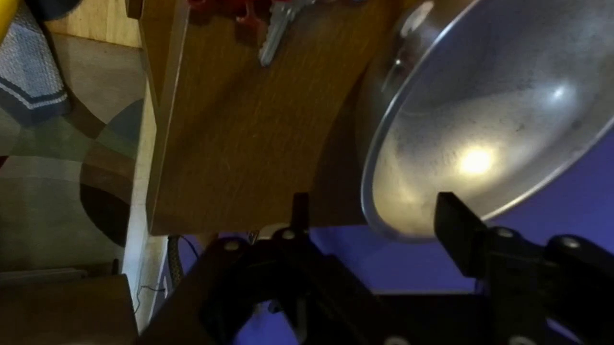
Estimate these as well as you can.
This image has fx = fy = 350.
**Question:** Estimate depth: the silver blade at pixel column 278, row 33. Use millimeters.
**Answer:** 178 mm

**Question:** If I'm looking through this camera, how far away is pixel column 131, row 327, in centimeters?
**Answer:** 198.8 cm

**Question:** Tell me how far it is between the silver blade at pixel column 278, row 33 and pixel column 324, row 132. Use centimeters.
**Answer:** 7.7 cm

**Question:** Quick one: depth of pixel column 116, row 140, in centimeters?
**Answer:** 180.1 cm

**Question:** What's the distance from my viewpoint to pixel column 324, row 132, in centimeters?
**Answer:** 23.7 cm

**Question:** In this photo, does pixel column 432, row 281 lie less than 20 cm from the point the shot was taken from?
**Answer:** nope

